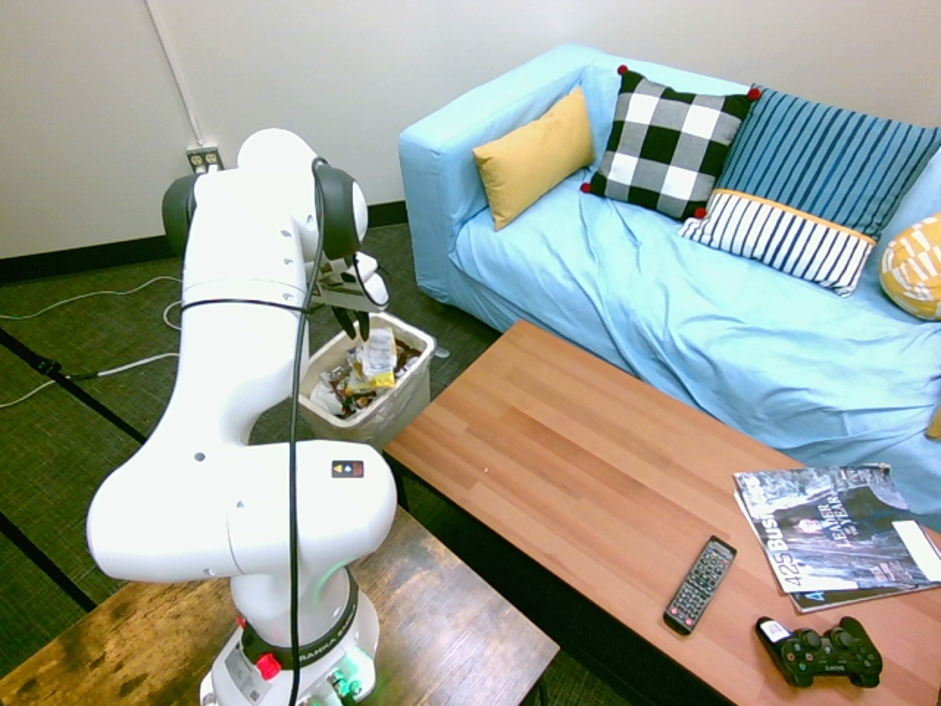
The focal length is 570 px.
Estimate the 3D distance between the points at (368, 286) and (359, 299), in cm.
5.3
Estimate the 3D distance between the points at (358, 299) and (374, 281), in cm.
5.9
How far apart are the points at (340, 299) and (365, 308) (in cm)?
6.3
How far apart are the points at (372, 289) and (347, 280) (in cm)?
5.1
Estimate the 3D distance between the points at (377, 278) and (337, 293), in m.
0.10
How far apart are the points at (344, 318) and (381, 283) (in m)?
0.15
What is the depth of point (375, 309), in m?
1.16
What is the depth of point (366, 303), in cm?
116.6
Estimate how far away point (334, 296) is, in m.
1.20
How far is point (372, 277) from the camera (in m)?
1.14
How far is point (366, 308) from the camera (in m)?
1.18
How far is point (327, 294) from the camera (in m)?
1.21
